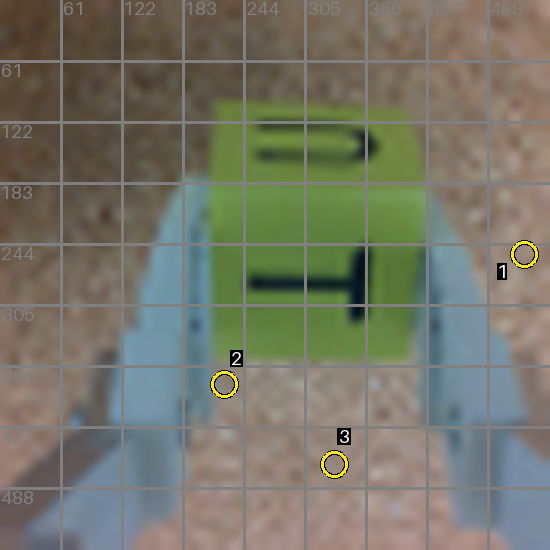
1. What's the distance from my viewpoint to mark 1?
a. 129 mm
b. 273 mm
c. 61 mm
b.
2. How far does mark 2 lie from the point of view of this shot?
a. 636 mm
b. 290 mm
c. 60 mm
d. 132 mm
b.
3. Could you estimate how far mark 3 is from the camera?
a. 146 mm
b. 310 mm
b.
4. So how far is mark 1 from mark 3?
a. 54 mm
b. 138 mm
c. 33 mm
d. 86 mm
d.
